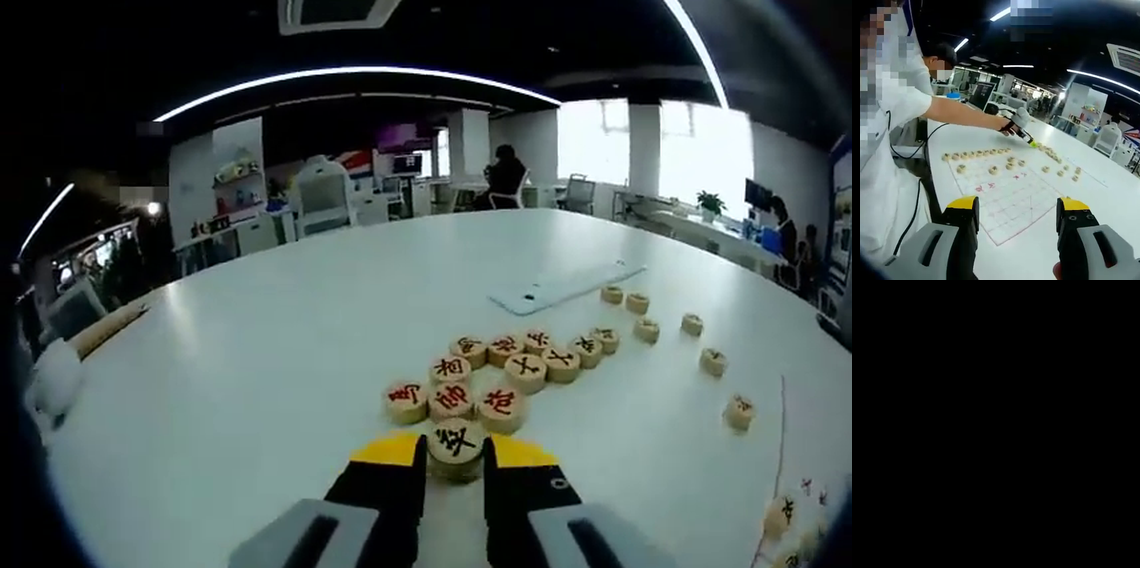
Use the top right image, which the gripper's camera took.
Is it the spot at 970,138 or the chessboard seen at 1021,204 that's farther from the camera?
the spot at 970,138

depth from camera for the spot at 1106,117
~3556 millimetres

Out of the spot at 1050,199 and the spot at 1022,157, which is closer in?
the spot at 1050,199

